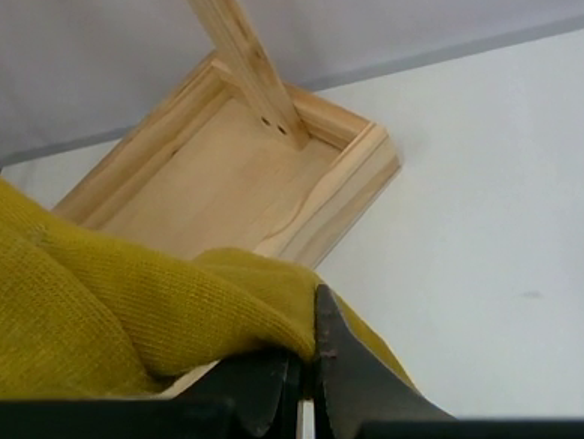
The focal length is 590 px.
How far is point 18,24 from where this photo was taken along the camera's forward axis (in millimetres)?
587

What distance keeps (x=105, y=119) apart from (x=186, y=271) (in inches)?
25.01

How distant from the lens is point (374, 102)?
0.544 m

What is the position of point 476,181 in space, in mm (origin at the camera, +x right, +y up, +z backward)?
(143, 30, -452)

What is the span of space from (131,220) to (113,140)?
0.139 metres

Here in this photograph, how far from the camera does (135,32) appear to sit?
58.4cm

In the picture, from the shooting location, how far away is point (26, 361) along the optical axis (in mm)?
88

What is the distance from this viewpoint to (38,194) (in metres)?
0.669

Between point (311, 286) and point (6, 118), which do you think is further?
point (6, 118)

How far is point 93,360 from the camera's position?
0.294ft

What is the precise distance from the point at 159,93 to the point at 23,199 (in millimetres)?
574

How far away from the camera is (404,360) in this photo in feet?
1.300

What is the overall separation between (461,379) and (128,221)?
349mm

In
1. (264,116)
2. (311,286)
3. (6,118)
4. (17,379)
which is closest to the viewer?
(17,379)

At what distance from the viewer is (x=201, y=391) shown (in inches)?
3.27

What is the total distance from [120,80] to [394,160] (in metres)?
0.329

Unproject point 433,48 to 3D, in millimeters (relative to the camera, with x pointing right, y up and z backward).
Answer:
(136, 165, -565)

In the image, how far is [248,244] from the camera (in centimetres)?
50.0

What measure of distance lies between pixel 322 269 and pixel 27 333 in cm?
38.2

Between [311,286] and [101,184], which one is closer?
[311,286]

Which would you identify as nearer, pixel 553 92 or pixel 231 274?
pixel 231 274

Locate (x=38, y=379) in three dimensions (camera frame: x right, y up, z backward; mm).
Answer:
(-39, -24, -90)

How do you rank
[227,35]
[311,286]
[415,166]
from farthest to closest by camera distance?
[415,166] → [227,35] → [311,286]
